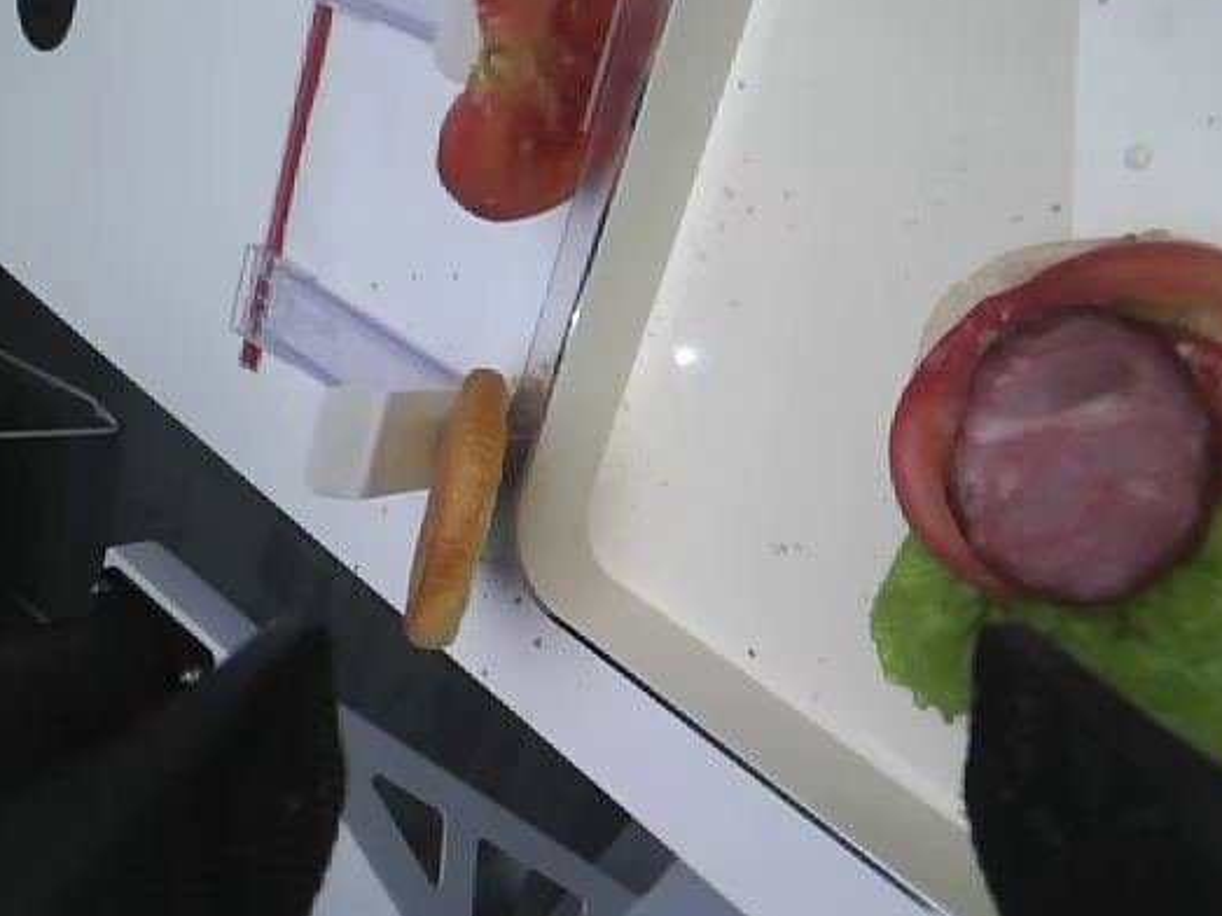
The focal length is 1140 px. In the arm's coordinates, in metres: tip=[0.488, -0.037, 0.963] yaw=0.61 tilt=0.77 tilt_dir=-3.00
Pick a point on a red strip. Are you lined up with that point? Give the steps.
Red strip: at (318, 31)
Going straight down, the gripper lands at: (1126, 531)
Offset right in the image ≈ -0.310 m
Offset up in the image ≈ 0.152 m
Image right, in the arm's axes = (cos(yaw), sin(yaw)) = (cos(0.61), sin(0.61)) = (0.820, 0.573)
Image up, in the arm's axes = (-sin(yaw), cos(yaw)) = (-0.573, 0.820)
Move = offset right × image right + offset up × image up = -0.310 × (0.820, 0.573) + 0.152 × (-0.573, 0.820) = (-0.341, -0.053) m
Target = tip + move = (0.488, -0.037) + (-0.341, -0.053) = (0.147, -0.090) m
Length of the move = √((-0.341)² + (-0.053)²) = 0.345 m
Lined up (within 0.02 m)? 0.345 ≥ 0.02, so no
